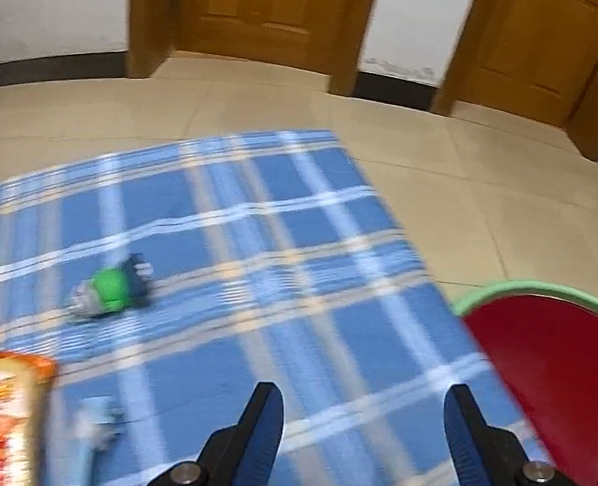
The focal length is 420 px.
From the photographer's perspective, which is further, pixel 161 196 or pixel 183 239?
pixel 161 196

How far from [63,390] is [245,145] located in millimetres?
233

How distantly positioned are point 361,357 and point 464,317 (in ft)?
0.39

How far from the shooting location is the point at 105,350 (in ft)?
0.65

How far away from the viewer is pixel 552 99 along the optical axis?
180.9 cm

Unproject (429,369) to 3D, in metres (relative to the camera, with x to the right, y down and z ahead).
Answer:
(0.070, 0.068, 0.209)

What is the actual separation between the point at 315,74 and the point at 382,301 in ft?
5.79

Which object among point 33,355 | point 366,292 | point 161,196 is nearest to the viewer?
point 33,355

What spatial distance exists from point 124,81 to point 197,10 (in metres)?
0.48

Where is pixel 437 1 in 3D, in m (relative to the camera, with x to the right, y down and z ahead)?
(0.483, -0.950, 1.347)

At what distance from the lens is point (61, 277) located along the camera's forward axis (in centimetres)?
22.8

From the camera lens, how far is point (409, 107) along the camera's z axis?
1.70 metres

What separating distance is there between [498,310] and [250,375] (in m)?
0.22

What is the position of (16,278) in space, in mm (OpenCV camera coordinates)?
(-184, 17, 223)

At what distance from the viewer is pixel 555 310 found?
30.8cm

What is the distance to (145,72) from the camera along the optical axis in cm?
164.7

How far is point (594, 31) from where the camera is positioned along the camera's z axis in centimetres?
149.6

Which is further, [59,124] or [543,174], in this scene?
[543,174]

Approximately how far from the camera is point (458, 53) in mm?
1504

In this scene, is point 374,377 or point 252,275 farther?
point 252,275

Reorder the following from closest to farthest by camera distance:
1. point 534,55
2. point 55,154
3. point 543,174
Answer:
point 55,154, point 543,174, point 534,55

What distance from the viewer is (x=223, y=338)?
0.694 feet

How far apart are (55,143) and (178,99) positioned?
19.82 inches
